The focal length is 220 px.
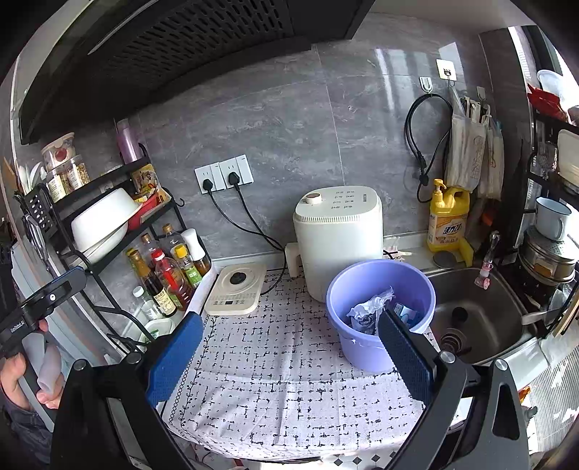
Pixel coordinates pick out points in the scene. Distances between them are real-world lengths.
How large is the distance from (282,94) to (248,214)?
1.236 feet

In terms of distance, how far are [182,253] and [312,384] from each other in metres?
0.538

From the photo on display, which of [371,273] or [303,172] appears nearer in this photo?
[371,273]

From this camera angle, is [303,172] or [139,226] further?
[303,172]

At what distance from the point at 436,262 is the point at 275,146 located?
0.591 m

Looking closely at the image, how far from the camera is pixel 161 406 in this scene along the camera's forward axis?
14.47 inches

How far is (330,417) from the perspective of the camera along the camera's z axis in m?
0.322

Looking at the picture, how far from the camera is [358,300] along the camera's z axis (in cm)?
45.2

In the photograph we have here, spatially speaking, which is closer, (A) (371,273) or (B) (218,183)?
(A) (371,273)

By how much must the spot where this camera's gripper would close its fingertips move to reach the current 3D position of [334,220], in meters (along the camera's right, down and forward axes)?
(0.087, -0.091, 0.302)

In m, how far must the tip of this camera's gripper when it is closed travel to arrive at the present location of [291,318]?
0.456

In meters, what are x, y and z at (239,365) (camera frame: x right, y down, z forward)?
(-0.118, 0.278, 0.464)

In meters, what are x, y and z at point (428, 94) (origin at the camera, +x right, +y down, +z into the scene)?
(0.387, -0.428, 0.418)

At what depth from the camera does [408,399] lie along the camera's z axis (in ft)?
0.997

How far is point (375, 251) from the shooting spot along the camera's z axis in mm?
465

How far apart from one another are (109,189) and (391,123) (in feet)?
2.850

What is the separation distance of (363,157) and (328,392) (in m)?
0.589

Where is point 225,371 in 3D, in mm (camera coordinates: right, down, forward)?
(-150, 291, 453)

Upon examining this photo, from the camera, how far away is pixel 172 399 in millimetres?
388

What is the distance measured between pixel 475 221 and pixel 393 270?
46.8 cm

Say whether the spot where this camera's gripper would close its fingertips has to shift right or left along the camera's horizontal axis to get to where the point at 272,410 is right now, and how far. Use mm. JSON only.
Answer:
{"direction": "left", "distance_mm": 35}

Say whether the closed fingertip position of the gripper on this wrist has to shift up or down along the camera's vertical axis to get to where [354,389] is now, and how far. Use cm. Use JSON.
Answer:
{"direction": "down", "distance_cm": 24.3}

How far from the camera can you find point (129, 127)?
1.585 ft

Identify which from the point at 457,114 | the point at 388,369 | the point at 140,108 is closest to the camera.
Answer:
the point at 388,369

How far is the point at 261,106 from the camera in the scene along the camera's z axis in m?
0.511

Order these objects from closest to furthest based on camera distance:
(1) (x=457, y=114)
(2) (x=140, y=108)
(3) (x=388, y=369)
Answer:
(3) (x=388, y=369) < (1) (x=457, y=114) < (2) (x=140, y=108)

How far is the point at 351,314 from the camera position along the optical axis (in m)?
0.422
